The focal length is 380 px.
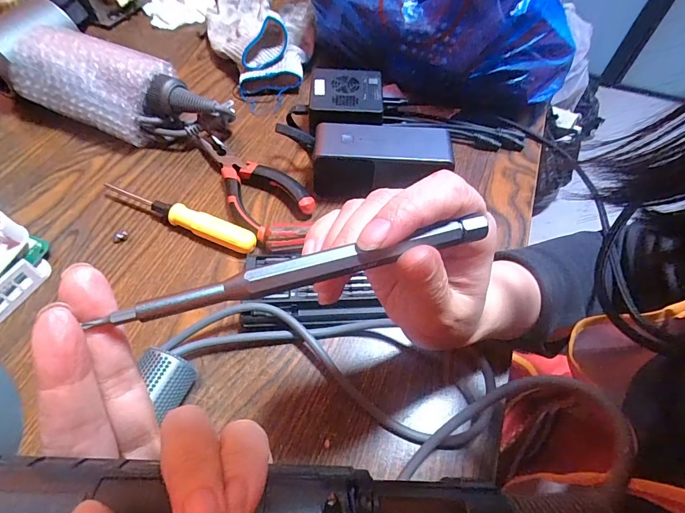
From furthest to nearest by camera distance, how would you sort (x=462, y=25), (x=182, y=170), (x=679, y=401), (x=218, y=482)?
(x=182, y=170) > (x=462, y=25) > (x=679, y=401) > (x=218, y=482)

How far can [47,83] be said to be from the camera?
397 millimetres

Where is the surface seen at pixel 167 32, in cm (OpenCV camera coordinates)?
(-24.9, -31.9, 55.3)

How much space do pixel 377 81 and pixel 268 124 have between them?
134 millimetres

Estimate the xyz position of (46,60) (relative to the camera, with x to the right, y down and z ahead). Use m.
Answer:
(-0.297, -0.198, 0.392)

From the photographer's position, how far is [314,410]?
277 millimetres

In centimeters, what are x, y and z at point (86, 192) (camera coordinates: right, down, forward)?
(-25.1, -6.3, 38.2)

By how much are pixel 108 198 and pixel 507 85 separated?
0.426m

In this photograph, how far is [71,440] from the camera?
0.117 m

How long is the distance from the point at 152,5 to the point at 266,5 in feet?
0.624

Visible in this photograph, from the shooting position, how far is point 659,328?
242 mm

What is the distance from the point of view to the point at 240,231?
1.118 ft

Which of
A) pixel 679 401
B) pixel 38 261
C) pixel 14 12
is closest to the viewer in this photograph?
pixel 679 401

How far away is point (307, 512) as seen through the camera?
4.38 inches

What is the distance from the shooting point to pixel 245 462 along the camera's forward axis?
0.351 ft

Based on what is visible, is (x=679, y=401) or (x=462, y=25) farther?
(x=462, y=25)

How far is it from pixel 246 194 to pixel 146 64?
16.4cm

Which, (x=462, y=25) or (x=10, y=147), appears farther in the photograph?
(x=10, y=147)

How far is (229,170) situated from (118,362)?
28.7 cm

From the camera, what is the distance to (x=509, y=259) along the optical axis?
10.67 inches

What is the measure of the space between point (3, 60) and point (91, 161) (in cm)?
13.4

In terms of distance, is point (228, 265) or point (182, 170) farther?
point (182, 170)

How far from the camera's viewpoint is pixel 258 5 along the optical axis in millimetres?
539
